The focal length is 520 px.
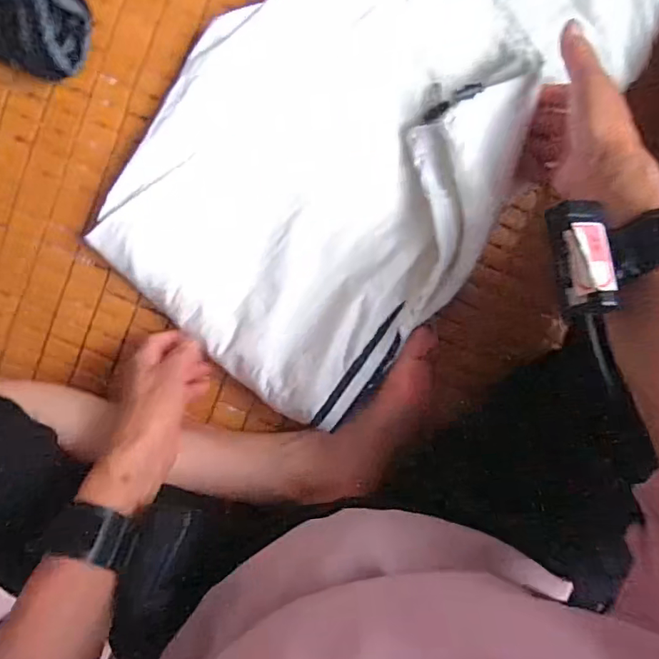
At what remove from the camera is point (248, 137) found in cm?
46.3

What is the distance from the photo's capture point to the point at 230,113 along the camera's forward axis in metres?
0.46

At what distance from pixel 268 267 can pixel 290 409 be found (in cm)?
12.9

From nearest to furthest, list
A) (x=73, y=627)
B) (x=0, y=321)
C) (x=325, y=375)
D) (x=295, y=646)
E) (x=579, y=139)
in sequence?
(x=295, y=646), (x=73, y=627), (x=579, y=139), (x=325, y=375), (x=0, y=321)

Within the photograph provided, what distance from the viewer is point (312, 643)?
0.24m

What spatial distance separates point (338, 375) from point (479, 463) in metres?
0.14

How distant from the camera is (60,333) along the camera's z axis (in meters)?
0.51

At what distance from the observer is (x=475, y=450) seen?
17.55 inches

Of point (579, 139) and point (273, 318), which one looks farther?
point (273, 318)

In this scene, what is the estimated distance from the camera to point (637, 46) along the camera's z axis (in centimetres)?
46.2

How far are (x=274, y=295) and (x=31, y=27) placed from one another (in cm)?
29.2

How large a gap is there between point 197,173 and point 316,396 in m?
0.22

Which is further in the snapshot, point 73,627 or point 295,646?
point 73,627

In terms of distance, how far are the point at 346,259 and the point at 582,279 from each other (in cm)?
21.1

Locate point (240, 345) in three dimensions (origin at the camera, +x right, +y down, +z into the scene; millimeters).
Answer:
(-80, 16, 462)

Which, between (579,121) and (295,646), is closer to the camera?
(295,646)

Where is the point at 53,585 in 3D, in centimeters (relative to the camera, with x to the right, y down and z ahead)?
(-16.9, 15.7, 30.4)

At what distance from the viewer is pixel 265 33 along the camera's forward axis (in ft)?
1.49

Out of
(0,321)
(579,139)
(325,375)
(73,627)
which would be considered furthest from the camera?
(0,321)

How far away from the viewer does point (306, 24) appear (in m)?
0.46

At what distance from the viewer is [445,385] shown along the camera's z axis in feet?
1.51

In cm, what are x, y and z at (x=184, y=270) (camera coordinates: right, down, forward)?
(-13.1, -5.2, 46.6)

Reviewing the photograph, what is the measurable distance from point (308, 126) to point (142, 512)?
0.35 metres
